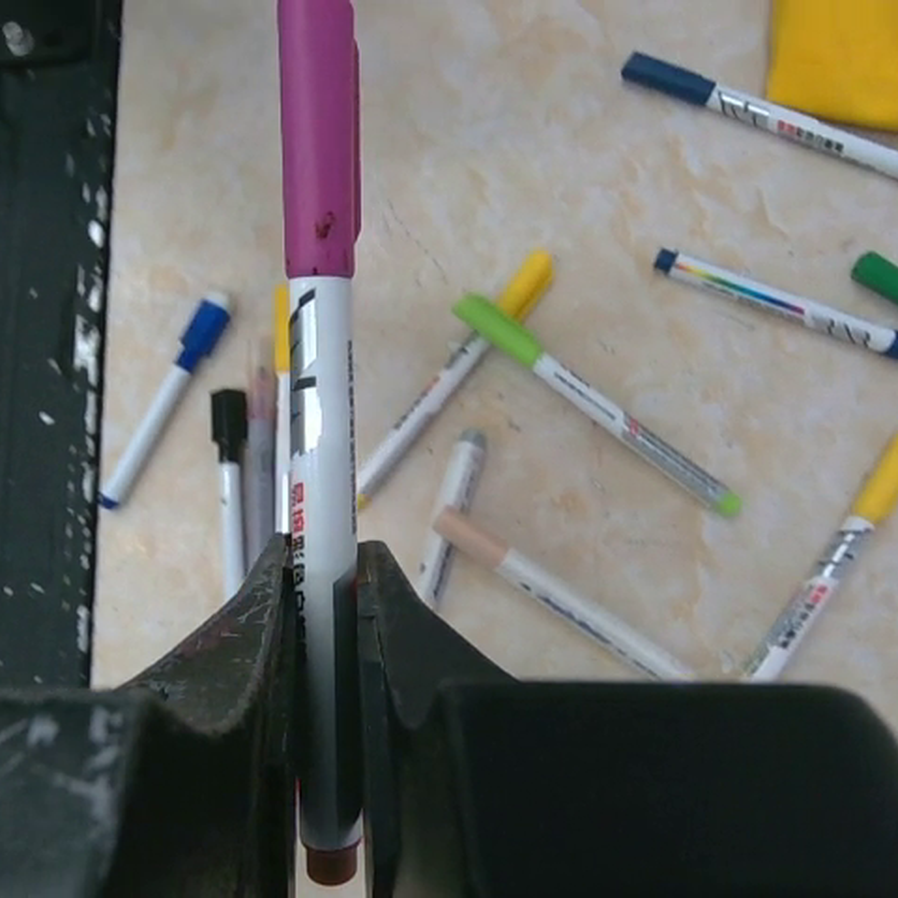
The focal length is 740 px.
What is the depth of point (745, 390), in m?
0.311
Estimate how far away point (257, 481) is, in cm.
31.8
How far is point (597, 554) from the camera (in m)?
0.304
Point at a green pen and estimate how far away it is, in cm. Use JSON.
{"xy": [874, 270], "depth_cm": 30.6}
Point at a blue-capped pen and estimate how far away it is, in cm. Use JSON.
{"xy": [210, 318], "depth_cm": 33.2}
